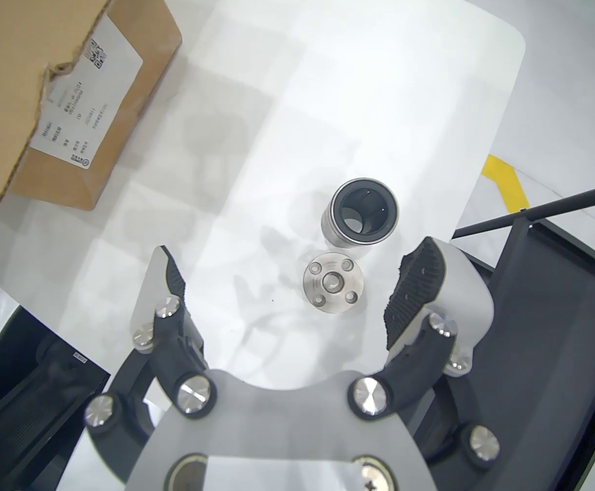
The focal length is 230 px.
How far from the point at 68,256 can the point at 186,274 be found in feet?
0.474

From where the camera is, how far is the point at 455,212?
0.239 meters

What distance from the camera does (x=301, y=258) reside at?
24.2 centimetres

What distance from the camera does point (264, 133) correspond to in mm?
250

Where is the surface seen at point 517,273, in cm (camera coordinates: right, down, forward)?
(43.2, 5.7, 44.1)

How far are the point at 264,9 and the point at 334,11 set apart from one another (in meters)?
0.086

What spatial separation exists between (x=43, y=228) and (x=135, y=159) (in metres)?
0.140

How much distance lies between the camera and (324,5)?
255 millimetres

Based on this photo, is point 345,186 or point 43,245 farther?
point 43,245

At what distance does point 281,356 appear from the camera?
23.7 cm

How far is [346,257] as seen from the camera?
0.723 ft

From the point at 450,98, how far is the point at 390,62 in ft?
0.261

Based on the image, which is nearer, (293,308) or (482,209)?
(293,308)

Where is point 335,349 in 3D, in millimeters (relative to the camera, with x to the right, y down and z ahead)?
(36, 104, 236)

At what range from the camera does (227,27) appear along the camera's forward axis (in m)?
0.257

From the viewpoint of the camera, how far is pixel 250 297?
0.791 ft

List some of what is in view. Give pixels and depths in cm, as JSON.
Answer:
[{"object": "flat round flange disc", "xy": [332, 283], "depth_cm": 22.9}, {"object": "short metal sleeve", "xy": [360, 219], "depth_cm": 24.3}]

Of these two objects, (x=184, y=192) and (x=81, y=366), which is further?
(x=81, y=366)
